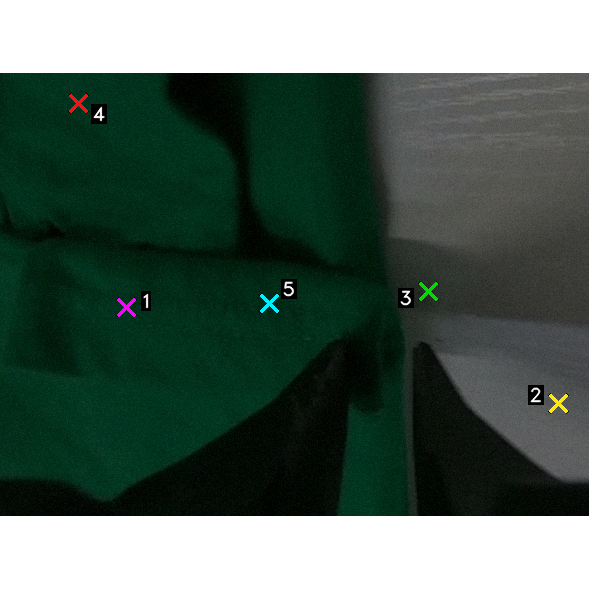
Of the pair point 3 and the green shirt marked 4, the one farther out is the green shirt marked 4.
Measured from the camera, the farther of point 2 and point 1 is point 1.
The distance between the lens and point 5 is 167 mm.
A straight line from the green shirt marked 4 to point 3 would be 95 mm long.
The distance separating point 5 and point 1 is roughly 45 mm.
